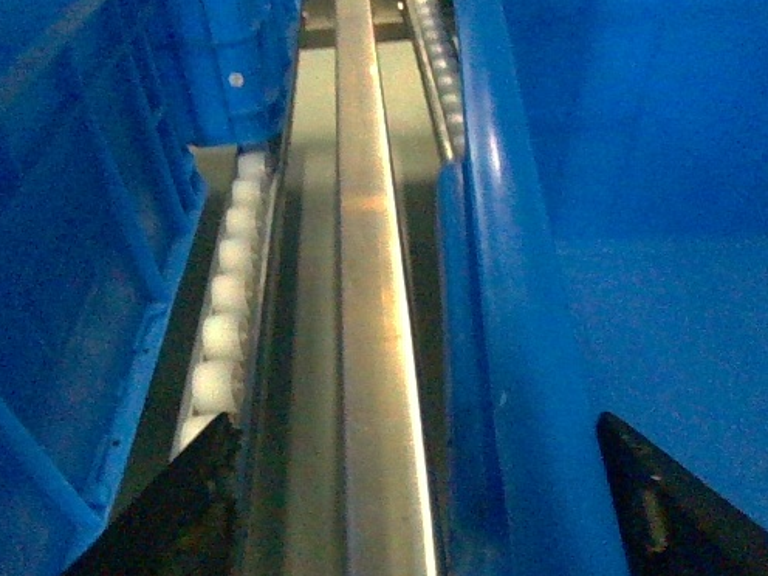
Is the blue box at pixel (22, 270) rightward of where the gripper currently is? No.
How big is the gap between the gripper tips and the steel rail at pixel (370, 378)? Around 8.1 in.
